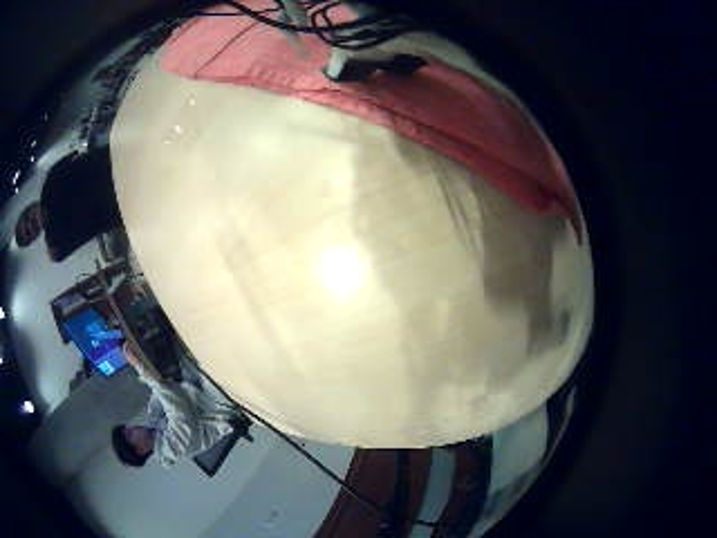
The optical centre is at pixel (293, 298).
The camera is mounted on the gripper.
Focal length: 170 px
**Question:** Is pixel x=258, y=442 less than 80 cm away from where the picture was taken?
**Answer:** No.

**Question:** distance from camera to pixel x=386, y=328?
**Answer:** 7.4 cm.

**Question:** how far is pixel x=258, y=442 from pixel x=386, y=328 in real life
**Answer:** 202.7 cm.

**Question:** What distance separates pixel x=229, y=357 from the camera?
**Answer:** 16.8 cm.

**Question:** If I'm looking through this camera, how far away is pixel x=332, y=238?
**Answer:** 6.7 cm.

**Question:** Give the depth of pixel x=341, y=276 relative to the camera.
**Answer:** 7.3 cm.

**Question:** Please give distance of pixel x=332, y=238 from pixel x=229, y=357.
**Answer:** 15.9 cm.

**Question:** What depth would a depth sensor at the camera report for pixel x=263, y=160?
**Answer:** 6.3 cm.

